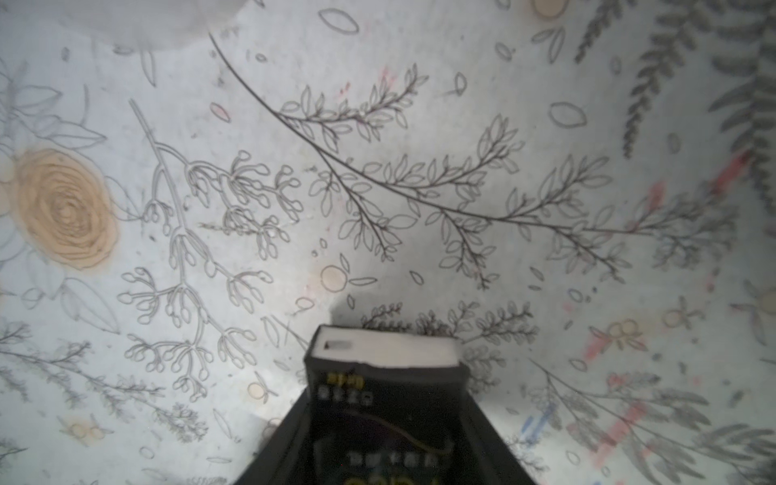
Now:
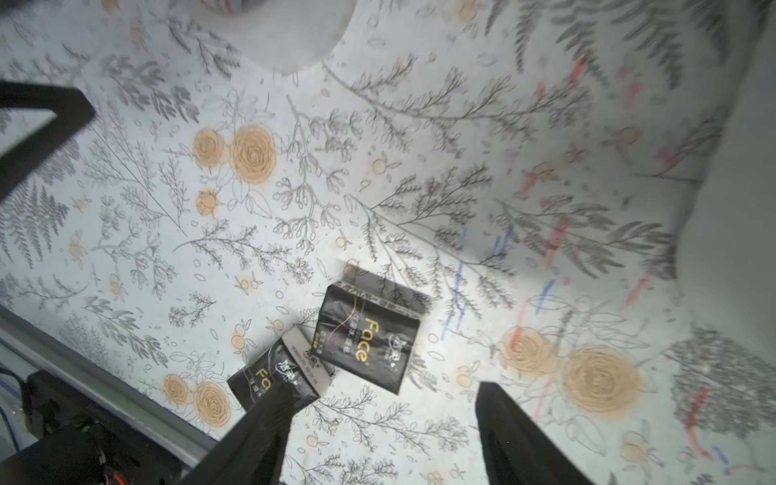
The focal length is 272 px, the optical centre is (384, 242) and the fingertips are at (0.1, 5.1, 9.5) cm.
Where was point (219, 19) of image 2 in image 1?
out of view
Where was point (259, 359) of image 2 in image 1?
out of view
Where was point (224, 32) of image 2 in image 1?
out of view
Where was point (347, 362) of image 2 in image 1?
out of view
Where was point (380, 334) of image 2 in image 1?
out of view
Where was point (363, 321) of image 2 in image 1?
out of view
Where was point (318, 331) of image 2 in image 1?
out of view
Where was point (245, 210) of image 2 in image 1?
[63, 313]
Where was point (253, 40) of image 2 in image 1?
out of view
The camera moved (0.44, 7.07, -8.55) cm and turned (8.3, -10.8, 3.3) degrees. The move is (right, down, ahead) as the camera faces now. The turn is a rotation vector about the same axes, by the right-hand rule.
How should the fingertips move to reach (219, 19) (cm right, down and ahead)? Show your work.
In image 1: out of view, so can't triangulate
Estimated depth ≈ 14.5 cm
Right of the camera ≈ -8.8 cm
Down from the camera ≈ -11.1 cm
Offset = (right, down, depth) - fingertips = (-8.8, -11.1, 14.5) - (0.1, 5.1, 9.5) = (-8.9, -16.2, 5.0) cm
If I closed now, would that point be between the fingertips? no
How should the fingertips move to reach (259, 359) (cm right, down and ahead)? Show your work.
In image 1: out of view, so can't triangulate
Estimated depth ≈ 19.0 cm
Right of the camera ≈ -8.7 cm
Down from the camera ≈ 7.7 cm
Offset = (right, down, depth) - fingertips = (-8.7, 7.7, 19.0) - (0.1, 5.1, 9.5) = (-8.8, 2.6, 9.5) cm
If I closed now, would that point be between the fingertips? no
